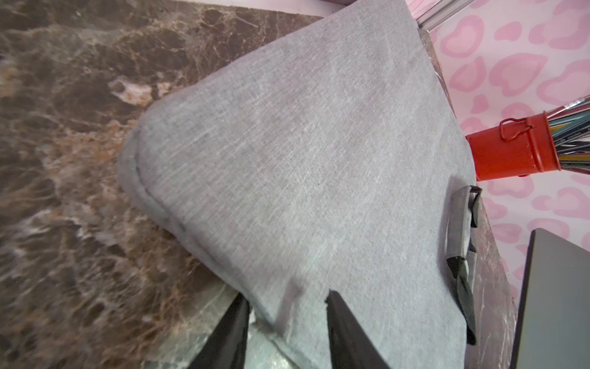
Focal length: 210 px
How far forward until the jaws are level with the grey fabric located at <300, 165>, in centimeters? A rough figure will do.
approx. 4 cm
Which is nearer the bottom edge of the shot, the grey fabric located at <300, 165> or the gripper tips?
the gripper tips
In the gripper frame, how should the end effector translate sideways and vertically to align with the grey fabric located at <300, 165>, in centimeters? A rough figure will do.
right by 1 cm; up by 5 cm
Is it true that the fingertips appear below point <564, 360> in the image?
no
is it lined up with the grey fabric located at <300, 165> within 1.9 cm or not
no
